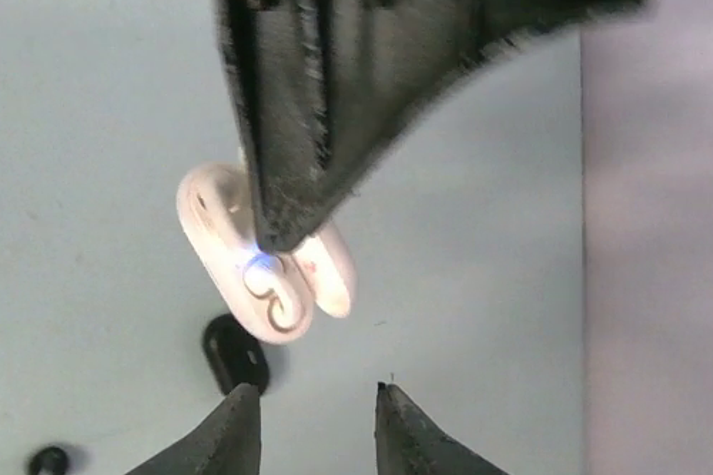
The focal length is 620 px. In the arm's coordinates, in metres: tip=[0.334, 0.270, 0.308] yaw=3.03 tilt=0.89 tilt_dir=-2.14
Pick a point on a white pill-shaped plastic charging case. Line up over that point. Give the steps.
White pill-shaped plastic charging case: pixel (275, 287)
Where the gripper would land: (109, 309)
Gap right in the image ≈ 0.013 m
Gap up in the image ≈ 0.024 m
Image right, in the arm's axes = (cos(yaw), sin(yaw)) = (cos(3.03), sin(3.03)) = (-0.994, 0.111)
Image up, in the arm's axes = (-sin(yaw), cos(yaw)) = (-0.111, -0.994)
Move = gap right × image right + gap up × image up = 0.013 × (-0.994, 0.111) + 0.024 × (-0.111, -0.994) = (-0.016, -0.022) m
Goal = tip + move = (0.334, 0.270) + (-0.016, -0.022) = (0.318, 0.248) m
Length of the move = √((-0.016)² + (-0.022)²) = 0.027 m
Lined up before the move (within 0.02 m)? 0.027 ≥ 0.02, so no
